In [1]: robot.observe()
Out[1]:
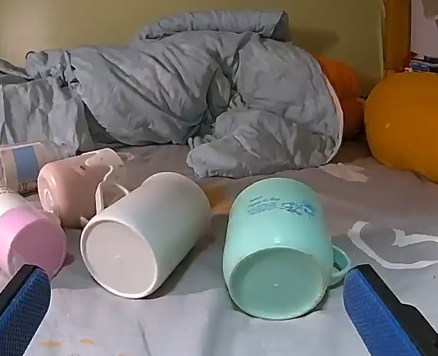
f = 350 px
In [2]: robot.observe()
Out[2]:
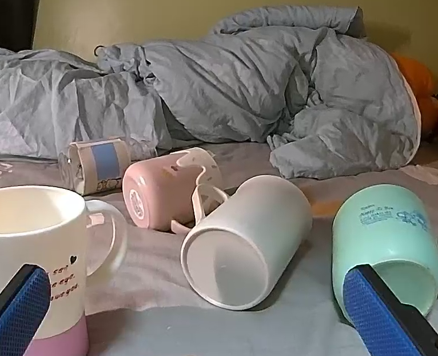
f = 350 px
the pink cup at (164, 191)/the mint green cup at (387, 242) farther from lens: the pink cup
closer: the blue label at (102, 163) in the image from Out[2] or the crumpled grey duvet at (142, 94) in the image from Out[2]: the blue label
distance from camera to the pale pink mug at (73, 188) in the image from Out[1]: 36 cm
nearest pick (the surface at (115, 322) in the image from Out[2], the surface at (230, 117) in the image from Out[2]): the surface at (115, 322) in the image from Out[2]
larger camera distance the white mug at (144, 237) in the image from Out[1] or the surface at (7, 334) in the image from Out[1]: the white mug at (144, 237) in the image from Out[1]
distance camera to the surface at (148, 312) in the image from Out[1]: 25 cm
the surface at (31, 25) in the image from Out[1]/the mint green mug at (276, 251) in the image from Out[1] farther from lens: the surface at (31, 25) in the image from Out[1]
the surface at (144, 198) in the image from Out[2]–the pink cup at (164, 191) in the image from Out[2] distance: 2 cm
